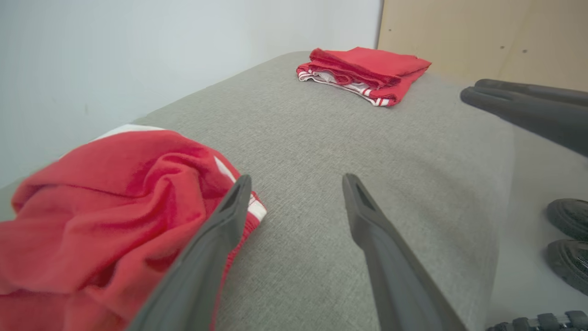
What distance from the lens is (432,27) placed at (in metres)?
0.890

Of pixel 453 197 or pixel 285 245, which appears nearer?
pixel 285 245

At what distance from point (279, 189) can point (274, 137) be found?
0.079m

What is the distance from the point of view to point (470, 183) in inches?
8.74

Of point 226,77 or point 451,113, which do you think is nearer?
point 451,113

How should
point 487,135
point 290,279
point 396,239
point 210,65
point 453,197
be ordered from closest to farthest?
point 396,239 → point 290,279 → point 453,197 → point 487,135 → point 210,65

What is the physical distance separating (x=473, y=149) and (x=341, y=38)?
0.880m

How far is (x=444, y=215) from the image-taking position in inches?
7.76

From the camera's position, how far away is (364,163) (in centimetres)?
23.6

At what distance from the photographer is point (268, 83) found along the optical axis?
38.1cm

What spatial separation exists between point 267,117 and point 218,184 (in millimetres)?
177

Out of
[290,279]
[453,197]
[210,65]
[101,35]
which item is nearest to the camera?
[290,279]

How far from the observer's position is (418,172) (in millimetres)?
232

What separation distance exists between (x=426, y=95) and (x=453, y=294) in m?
0.303

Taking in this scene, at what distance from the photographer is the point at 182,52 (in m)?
0.501

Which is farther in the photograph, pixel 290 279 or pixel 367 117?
pixel 367 117

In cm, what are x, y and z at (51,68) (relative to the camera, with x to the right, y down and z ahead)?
(-40.3, -18.0, 35.2)

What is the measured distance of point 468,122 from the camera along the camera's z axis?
0.987 ft

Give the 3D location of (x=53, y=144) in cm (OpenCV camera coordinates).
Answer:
(-44.2, -5.7, 39.5)

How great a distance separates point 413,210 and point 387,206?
23 mm

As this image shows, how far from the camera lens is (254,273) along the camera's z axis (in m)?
0.157

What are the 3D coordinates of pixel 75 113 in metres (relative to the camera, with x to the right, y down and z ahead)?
(-0.406, -0.116, 0.403)

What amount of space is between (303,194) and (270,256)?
0.064 m
